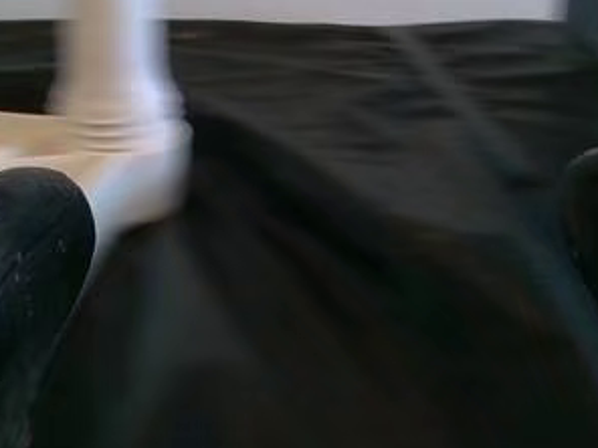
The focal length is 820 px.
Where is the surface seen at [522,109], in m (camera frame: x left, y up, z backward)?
(-0.120, 0.062, -0.437)

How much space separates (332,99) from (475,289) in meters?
0.187

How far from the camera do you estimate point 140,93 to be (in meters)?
0.320

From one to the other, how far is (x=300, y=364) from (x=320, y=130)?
0.545 ft

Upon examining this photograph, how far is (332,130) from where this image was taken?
0.396 m

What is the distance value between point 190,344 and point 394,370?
2.51 inches

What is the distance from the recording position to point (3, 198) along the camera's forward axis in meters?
0.079

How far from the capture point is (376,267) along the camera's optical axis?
0.961 ft

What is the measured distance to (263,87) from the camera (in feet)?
1.461

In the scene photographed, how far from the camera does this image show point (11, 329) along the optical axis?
0.075 meters

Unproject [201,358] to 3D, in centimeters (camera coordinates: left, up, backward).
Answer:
(3.0, -4.1, -25.6)

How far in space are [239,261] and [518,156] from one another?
0.153 m

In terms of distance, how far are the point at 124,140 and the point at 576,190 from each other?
245 mm

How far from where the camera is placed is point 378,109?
0.425 metres

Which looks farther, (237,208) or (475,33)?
(475,33)

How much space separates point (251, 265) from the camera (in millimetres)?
299

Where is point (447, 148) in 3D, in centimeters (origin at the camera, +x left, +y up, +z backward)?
(-7.0, 3.6, -38.5)

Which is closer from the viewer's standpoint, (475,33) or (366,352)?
(366,352)

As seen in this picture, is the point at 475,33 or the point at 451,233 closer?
the point at 451,233

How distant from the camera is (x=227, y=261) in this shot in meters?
0.301

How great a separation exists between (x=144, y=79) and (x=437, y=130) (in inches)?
6.09
